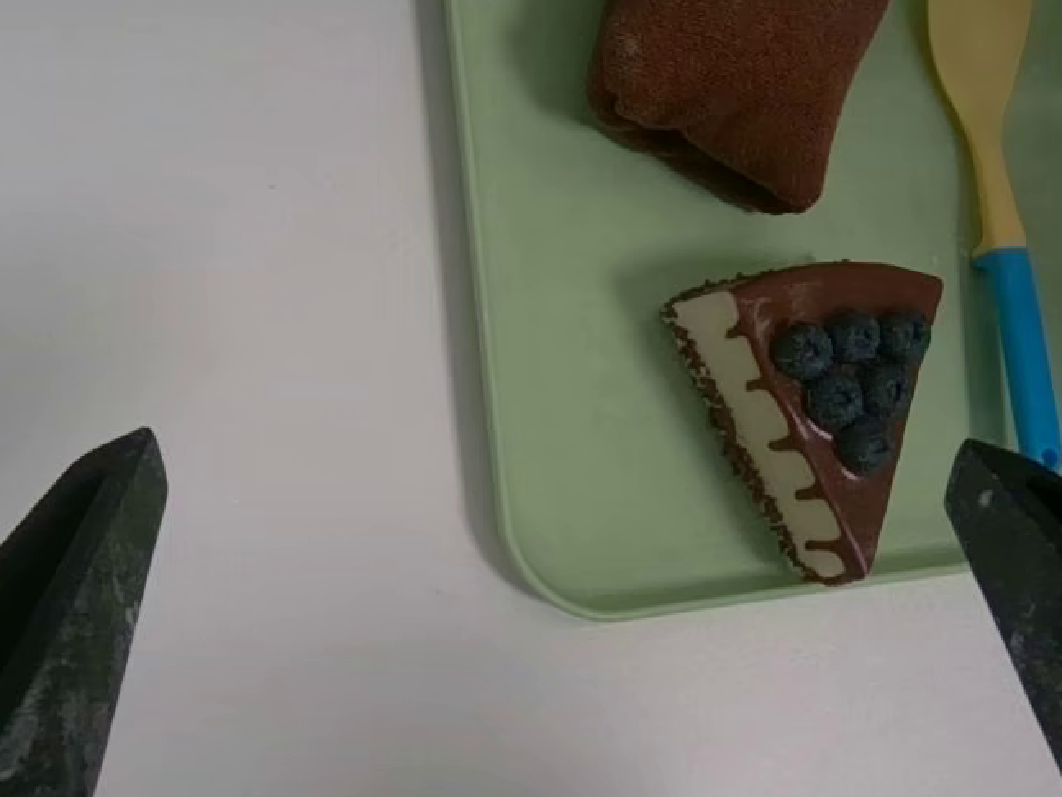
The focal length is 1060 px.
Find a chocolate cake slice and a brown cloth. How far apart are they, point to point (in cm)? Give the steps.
Chocolate cake slice: pixel (798, 337), depth ≈ 28.3 cm
Brown cloth: pixel (748, 0), depth ≈ 28.2 cm
Gap across the image ≈ 9.1 cm
Depth gap = 28.3 - 28.2 = 0.1 cm
Distance = sqrt(gap across the image^2 + depth gap^2) = sqrt(9.1^2 + 0.1^2) = 9.1 cm
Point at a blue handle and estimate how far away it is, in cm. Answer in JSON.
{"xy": [1003, 263], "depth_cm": 34.5}
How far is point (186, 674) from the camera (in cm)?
29.4
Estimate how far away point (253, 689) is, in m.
0.298
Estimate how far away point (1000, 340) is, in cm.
36.0
